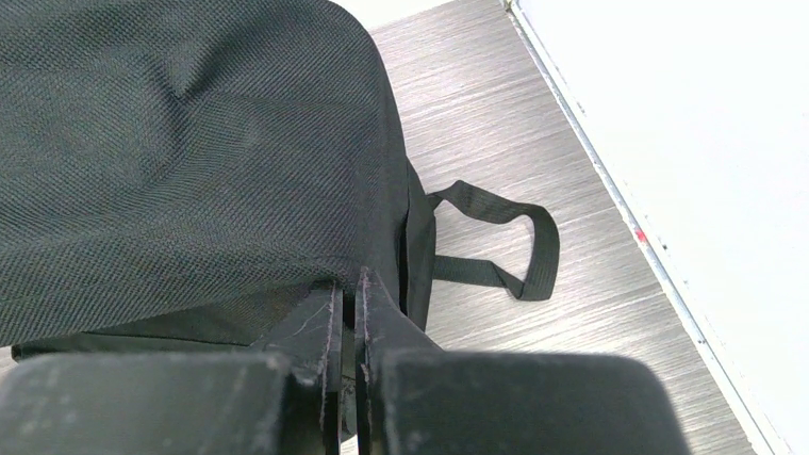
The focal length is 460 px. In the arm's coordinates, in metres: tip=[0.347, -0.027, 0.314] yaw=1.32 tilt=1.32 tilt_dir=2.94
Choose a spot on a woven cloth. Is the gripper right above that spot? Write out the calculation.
Woven cloth: at (119, 139)
Going straight down, the gripper lands at: (350, 277)
Error right in the picture ≈ -0.063 m
Error up in the picture ≈ 0.033 m
Picture right, in the arm's axes = (cos(yaw), sin(yaw)) = (cos(1.32), sin(1.32)) = (0.248, 0.969)
Picture up, in the arm's axes = (-sin(yaw), cos(yaw)) = (-0.969, 0.248)
Move = error right × picture right + error up × picture up = -0.063 × (0.248, 0.969) + 0.033 × (-0.969, 0.248) = (-0.048, -0.053) m
Goal = tip + move = (0.347, -0.027) + (-0.048, -0.053) = (0.299, -0.080) m
Distance to move = √((-0.048)² + (-0.053)²) = 0.072 m
Lined up (within 0.02 m)? 0.072 ≥ 0.02, so no
